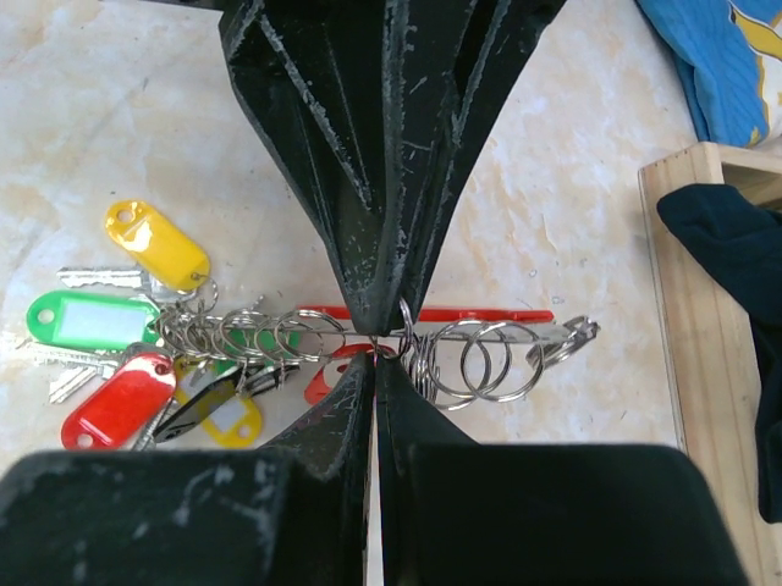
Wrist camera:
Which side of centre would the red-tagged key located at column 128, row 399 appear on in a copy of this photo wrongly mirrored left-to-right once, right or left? right
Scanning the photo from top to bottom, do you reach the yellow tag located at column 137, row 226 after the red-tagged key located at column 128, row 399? no
